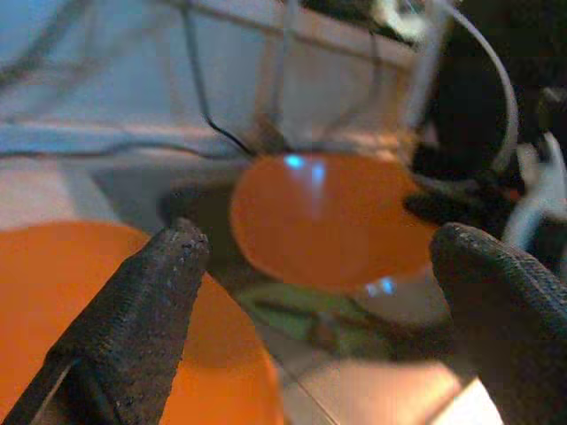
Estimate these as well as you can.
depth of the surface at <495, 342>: 7 centimetres.
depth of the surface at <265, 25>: 50 centimetres.
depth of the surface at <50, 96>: 39 centimetres.
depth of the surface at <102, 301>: 6 centimetres.
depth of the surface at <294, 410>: 18 centimetres.
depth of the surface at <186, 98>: 49 centimetres.
